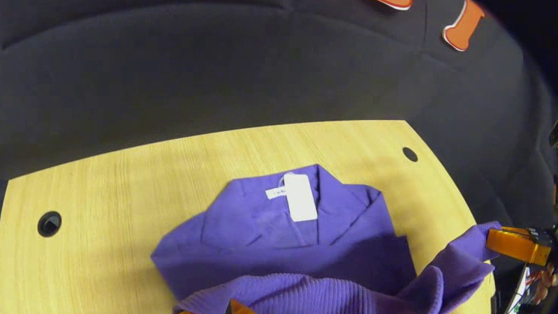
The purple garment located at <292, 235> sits 14.8 in from the camera.
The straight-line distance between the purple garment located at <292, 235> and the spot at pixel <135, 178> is 12.1 in.
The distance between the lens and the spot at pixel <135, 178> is 15.2 in.
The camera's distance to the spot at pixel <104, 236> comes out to 11.5 in.
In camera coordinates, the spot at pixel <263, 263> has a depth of 12.9 in.
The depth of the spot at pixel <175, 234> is 12.8 in.
